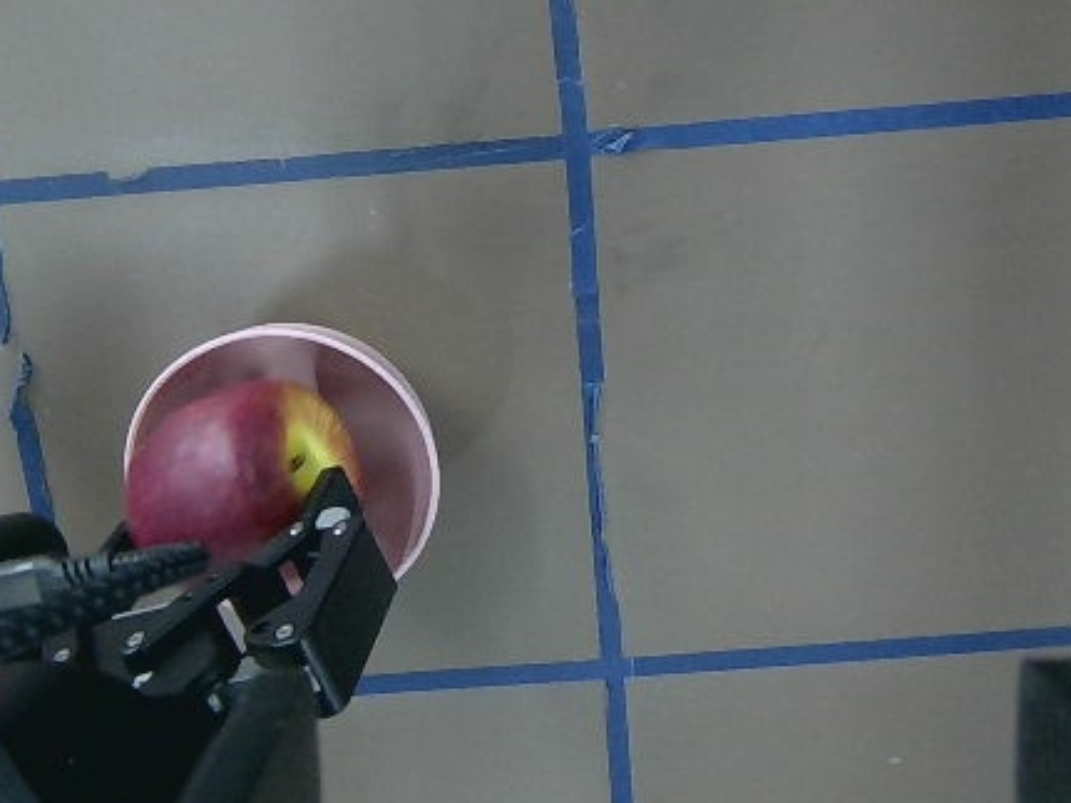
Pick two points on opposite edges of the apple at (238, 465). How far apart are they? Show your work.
Real size ≈ 8.2 cm
Endpoints: (129, 530), (332, 410)
Apparent size = sqrt((332 - 129)^2 + (530 - 410)^2) = 236 px
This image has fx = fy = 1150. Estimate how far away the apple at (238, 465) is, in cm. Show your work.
Distance from the camera = focal length * real size / apparent size = 1150 * 8.2 / 236 = 40.0 cm
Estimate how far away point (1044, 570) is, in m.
0.509
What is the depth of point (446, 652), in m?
0.520
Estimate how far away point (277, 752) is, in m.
0.127
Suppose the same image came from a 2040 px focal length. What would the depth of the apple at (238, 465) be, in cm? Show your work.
Distance from the camera = focal length * real size / apparent size = 2040 * 8.2 / 236 = 70.9 cm
